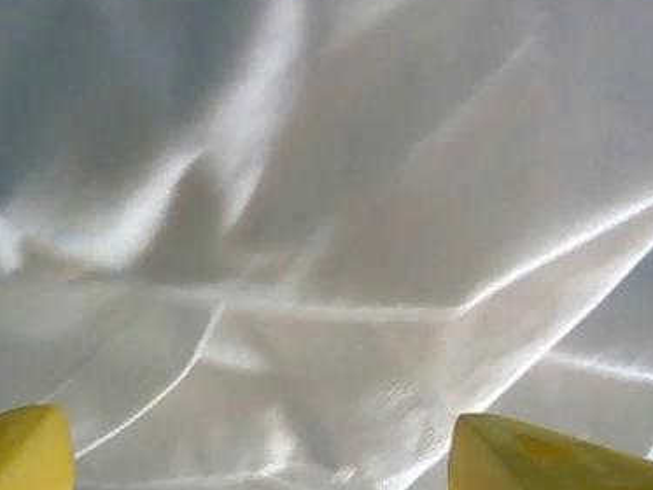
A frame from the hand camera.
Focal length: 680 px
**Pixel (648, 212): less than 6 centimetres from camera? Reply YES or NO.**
NO

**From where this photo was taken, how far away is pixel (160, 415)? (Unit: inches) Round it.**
6 inches

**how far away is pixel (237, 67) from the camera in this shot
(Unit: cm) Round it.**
11 centimetres

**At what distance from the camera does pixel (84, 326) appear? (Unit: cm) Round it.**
13 centimetres

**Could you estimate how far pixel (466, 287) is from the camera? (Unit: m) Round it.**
0.12 metres

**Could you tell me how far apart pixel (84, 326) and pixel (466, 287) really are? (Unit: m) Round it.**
0.07 metres

